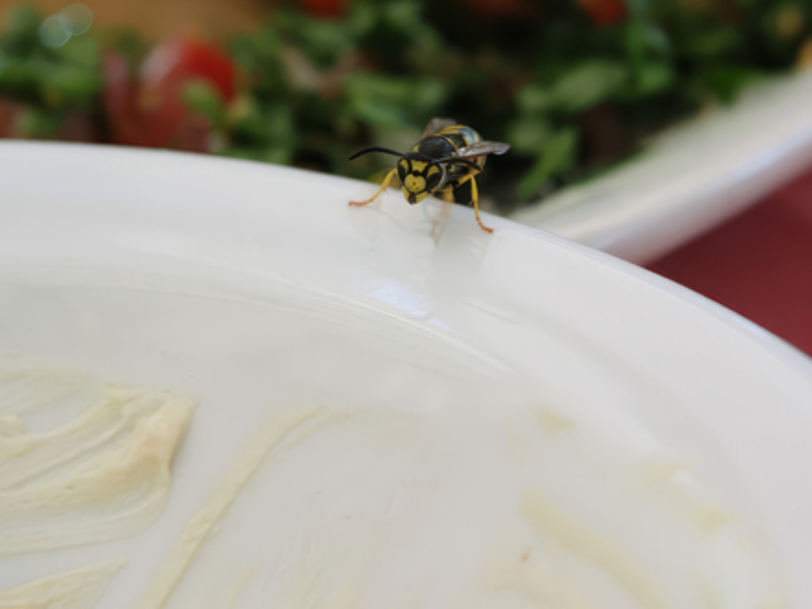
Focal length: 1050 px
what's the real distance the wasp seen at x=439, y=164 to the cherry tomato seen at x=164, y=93 7.9 centimetres
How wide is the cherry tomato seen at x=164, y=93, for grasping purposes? 2.0 centimetres
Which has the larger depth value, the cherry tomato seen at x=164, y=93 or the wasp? the cherry tomato
